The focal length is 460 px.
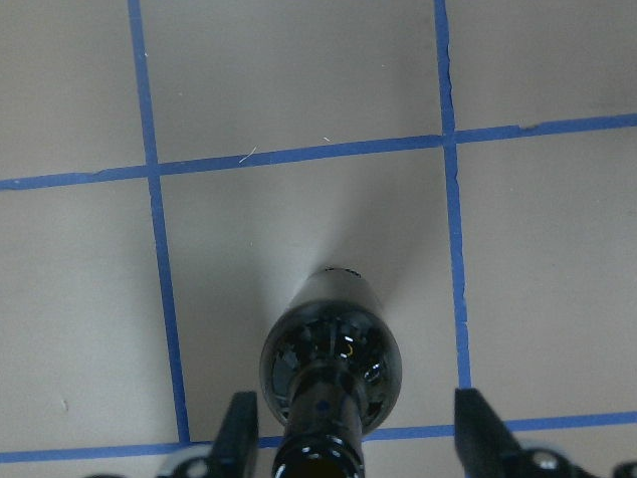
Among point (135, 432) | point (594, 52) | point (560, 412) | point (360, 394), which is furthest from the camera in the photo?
point (135, 432)

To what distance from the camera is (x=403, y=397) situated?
1.273 feet

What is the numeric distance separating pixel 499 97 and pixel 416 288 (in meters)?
0.164

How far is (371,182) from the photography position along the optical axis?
1.225 feet

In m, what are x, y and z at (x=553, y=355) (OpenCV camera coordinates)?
(0.192, 0.096, 0.377)

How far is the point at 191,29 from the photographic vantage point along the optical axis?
1.219 feet

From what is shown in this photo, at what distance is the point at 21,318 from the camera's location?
40.4 centimetres

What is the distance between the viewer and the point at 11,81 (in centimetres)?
38.5

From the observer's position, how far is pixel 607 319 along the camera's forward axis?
372mm

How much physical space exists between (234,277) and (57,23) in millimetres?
253

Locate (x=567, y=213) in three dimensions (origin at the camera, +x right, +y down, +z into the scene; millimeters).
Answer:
(197, -20, 366)

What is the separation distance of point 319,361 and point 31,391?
328mm

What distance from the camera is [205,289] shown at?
1.281 feet

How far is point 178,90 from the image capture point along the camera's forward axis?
37.7cm

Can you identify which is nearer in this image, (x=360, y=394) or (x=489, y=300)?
(x=360, y=394)

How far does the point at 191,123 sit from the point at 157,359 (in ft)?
0.660

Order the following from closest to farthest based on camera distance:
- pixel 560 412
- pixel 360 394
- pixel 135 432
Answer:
pixel 360 394 < pixel 560 412 < pixel 135 432

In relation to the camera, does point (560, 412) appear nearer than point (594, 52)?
No

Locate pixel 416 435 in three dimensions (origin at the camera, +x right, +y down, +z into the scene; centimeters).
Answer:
(8.2, 16.5, 39.0)

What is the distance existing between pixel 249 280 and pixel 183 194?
90 millimetres

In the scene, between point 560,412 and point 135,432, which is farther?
point 135,432

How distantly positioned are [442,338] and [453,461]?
10.7 centimetres

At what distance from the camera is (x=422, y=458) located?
1.285 ft
